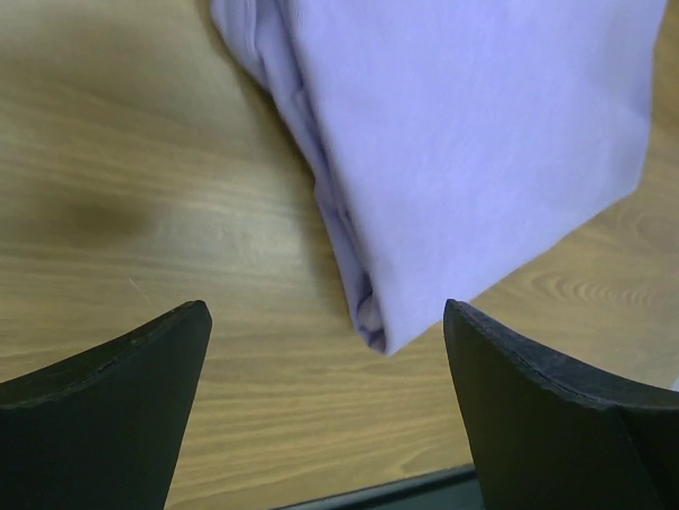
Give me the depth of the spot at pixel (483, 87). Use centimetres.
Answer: Depth: 19.6cm.
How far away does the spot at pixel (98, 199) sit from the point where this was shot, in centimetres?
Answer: 16.3cm.
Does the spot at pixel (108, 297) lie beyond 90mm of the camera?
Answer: yes
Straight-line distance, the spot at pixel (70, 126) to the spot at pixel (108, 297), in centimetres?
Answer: Close to 6.7cm.
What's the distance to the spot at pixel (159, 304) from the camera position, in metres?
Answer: About 0.191m.
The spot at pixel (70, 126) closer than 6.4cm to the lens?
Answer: no
